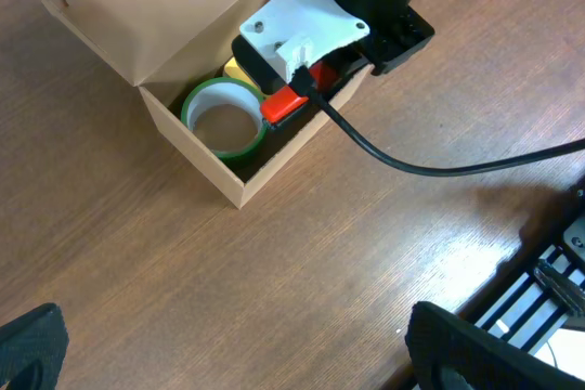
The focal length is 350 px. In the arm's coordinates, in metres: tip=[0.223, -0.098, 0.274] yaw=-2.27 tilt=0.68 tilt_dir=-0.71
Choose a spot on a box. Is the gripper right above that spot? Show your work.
Box: at (161, 39)
Where the gripper would land: (236, 287)
Gap right in the image ≈ -0.073 m
Gap up in the image ≈ 0.226 m
Image right, in the arm's axes = (cos(yaw), sin(yaw)) = (cos(-2.27), sin(-2.27)) = (-0.644, -0.765)
Image up, in the arm's axes = (-sin(yaw), cos(yaw)) = (0.765, -0.644)
Move = gap right * image right + gap up * image up = -0.073 * (-0.644, -0.765) + 0.226 * (0.765, -0.644) = (0.220, -0.090) m
Target = tip + move = (0.223, -0.098) + (0.220, -0.090) = (0.443, -0.188) m
Distance to move = sqrt(0.220^2 + (-0.090)^2) = 0.238 m
Lined up (within 0.02 m)? 0.238 >= 0.02, so no
